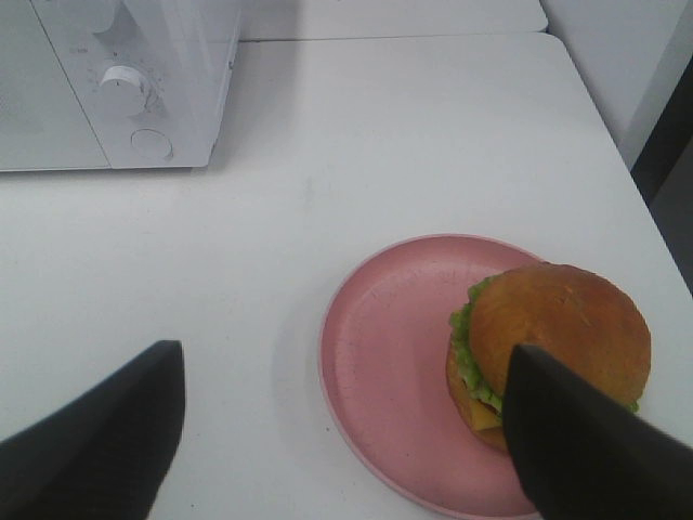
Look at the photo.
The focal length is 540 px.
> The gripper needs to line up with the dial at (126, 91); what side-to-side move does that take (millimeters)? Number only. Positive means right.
-171
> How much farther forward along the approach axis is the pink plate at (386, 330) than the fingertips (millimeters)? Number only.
256
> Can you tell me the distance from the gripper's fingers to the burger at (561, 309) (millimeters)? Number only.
204
